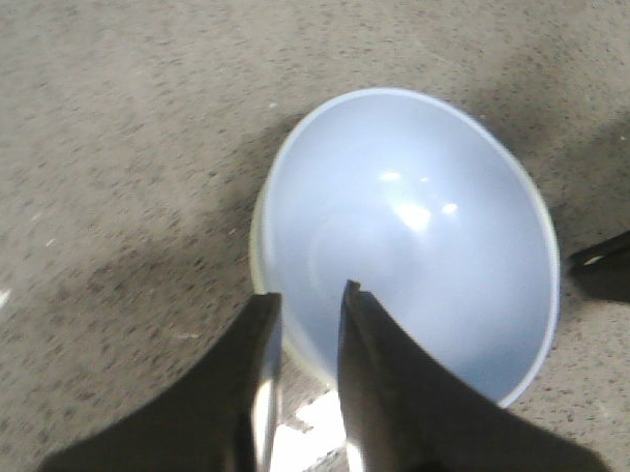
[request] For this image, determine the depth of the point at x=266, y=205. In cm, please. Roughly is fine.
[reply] 17 cm
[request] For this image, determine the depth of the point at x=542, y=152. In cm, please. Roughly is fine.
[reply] 29 cm
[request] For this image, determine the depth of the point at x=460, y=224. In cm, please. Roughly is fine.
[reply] 24 cm
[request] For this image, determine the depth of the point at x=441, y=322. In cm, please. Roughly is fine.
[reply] 24 cm
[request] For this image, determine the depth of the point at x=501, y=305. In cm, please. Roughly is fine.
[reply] 23 cm
